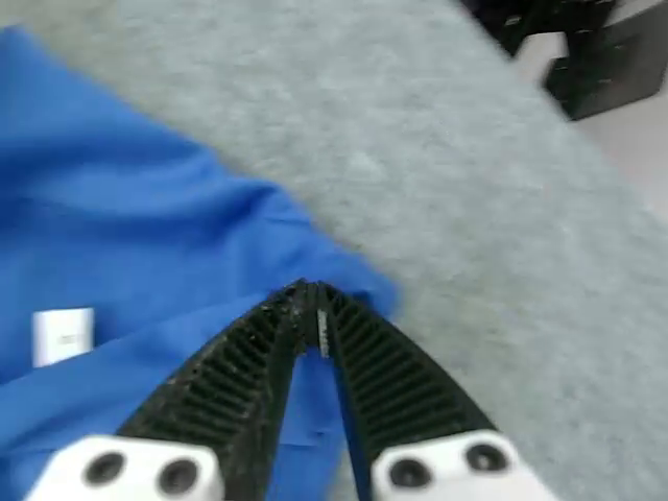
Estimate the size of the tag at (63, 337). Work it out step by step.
Actual size ≈ 1.8 cm
Edges: (63, 310), (63, 359)
Size in the image = 359 - 310 = 49 px
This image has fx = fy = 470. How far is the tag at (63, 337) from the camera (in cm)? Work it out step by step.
Depth = focal length · actual size / size in the image = 470 · 1.8 / 49 = 17.3 cm
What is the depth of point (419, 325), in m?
0.24
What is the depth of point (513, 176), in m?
0.27
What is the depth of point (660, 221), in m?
0.31
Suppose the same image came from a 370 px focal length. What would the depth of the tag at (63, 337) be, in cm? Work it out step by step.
Depth = focal length · actual size / size in the image = 370 · 1.8 / 49 = 13.6 cm
